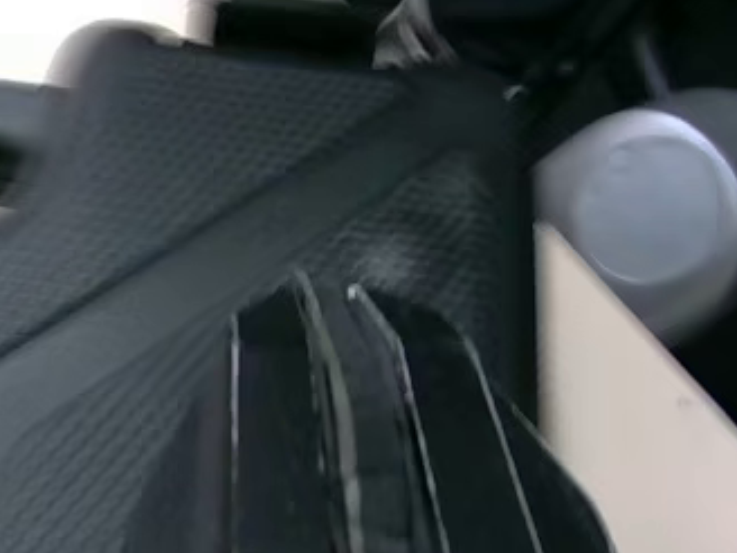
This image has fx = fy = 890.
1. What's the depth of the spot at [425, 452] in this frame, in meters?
0.063 m
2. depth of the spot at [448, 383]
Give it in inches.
2.8 in
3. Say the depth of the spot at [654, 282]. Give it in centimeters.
32.9 cm
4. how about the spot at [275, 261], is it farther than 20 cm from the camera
no
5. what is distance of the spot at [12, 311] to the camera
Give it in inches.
4.5 in
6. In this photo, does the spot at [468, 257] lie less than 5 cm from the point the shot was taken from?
no
